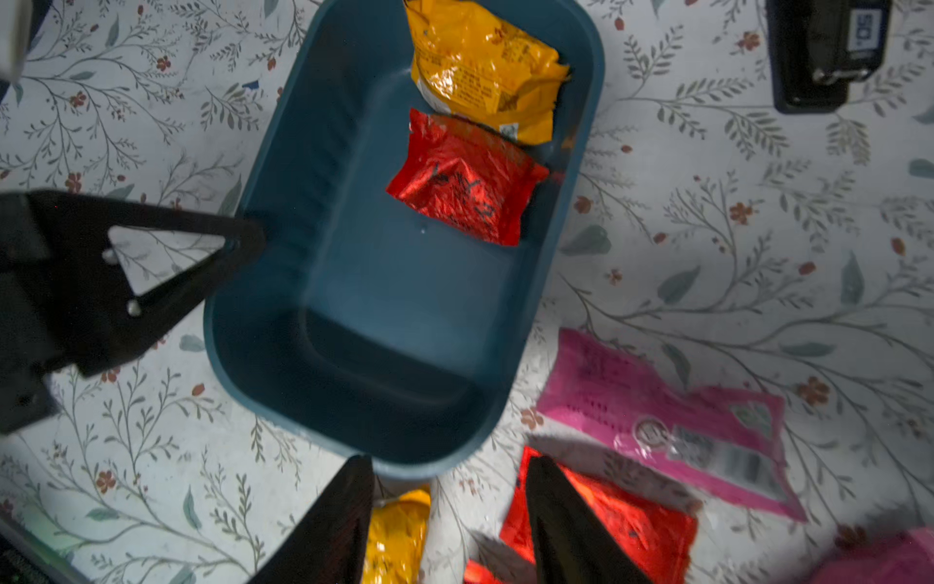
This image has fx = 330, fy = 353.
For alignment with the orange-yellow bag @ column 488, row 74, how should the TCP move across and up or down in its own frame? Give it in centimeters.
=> 2 cm to the right, then 11 cm up
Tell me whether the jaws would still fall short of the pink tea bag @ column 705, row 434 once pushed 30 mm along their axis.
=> yep
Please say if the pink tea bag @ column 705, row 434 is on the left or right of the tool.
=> right
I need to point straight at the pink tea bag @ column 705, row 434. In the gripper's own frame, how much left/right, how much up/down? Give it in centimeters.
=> 12 cm to the right, then 4 cm down
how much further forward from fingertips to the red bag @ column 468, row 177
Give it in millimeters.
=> 130 mm
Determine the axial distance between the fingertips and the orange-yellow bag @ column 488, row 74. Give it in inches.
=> 6 in
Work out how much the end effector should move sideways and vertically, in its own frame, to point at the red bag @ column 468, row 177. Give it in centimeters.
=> 1 cm to the right, then 6 cm up
